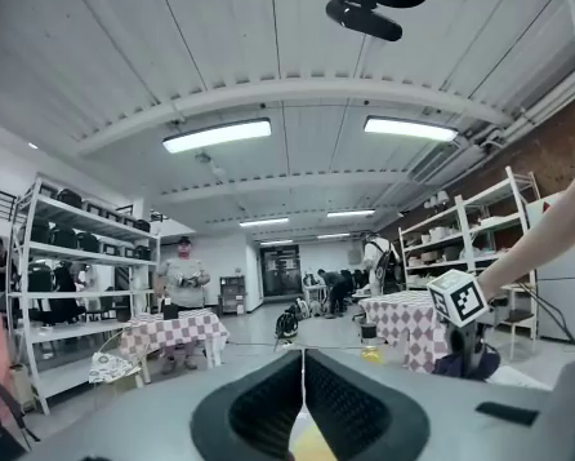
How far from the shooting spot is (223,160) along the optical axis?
115.87 inches

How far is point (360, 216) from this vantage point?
5125mm

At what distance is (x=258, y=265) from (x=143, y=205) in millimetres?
3672

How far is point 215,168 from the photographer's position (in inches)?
102.08

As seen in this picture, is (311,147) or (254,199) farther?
(254,199)

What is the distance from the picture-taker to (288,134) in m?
2.518

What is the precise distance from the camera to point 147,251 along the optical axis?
107.64 inches

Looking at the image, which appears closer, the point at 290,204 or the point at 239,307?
the point at 290,204

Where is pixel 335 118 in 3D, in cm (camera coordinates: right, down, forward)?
(57.8, -140.8, 222.4)

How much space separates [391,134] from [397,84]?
0.942 m

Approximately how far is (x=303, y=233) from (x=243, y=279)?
2.308 m

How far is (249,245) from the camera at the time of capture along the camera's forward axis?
19.194 ft

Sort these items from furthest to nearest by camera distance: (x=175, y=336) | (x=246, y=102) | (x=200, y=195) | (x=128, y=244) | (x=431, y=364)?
(x=200, y=195) → (x=128, y=244) → (x=246, y=102) → (x=175, y=336) → (x=431, y=364)

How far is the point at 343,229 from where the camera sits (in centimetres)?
534.6

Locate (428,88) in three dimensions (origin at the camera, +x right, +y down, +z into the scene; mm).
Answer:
(1508, -1624, 1603)

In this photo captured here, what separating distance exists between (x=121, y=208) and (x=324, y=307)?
724.8cm

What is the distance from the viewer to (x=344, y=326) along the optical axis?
11.292 ft

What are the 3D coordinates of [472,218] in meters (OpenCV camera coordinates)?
(3.209, -0.291, 2.572)

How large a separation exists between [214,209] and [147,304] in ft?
8.716

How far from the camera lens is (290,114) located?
2.155 metres

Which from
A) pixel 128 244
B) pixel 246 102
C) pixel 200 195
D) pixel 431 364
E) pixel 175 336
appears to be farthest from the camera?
pixel 200 195

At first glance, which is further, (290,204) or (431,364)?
(290,204)

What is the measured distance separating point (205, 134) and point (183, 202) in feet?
8.362
